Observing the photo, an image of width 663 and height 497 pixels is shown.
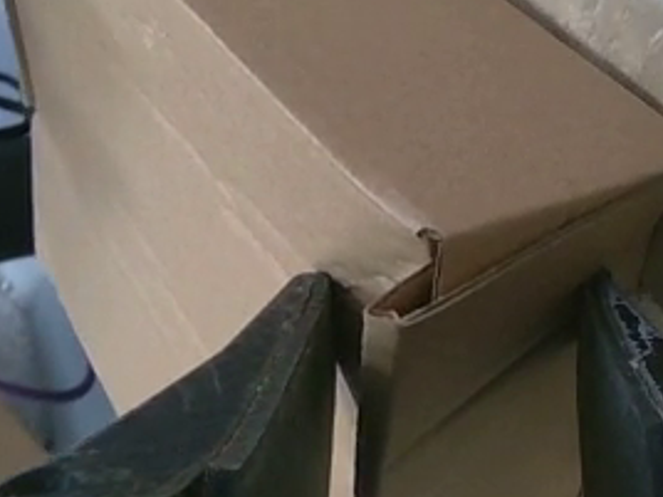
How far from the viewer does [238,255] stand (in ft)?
0.543

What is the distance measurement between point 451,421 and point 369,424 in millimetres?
13

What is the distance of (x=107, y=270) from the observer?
252 millimetres

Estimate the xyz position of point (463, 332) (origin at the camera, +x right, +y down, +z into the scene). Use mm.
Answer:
(17, 11, 123)

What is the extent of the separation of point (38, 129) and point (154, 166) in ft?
0.317

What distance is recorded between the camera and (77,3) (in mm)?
203

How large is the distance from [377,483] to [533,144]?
50mm

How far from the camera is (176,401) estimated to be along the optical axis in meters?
0.096

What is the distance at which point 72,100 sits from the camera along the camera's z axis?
0.754 feet

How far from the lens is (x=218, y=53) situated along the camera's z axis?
14.5 cm

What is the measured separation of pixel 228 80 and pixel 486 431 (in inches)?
2.52

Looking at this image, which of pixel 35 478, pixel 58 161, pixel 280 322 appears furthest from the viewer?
pixel 58 161

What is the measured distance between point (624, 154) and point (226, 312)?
8.3 cm

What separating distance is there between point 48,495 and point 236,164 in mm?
84

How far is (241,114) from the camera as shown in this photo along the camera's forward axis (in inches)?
5.71

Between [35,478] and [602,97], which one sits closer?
[35,478]

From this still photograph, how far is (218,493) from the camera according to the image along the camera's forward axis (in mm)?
72

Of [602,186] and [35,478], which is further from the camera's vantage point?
[602,186]

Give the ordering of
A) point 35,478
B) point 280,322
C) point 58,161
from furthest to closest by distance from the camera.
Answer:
point 58,161 > point 280,322 > point 35,478

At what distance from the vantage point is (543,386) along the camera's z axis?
0.147 meters

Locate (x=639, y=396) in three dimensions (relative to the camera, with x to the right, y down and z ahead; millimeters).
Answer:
(30, 14, 92)

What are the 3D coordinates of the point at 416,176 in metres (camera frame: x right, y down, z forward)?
(0.011, -0.009, 0.121)
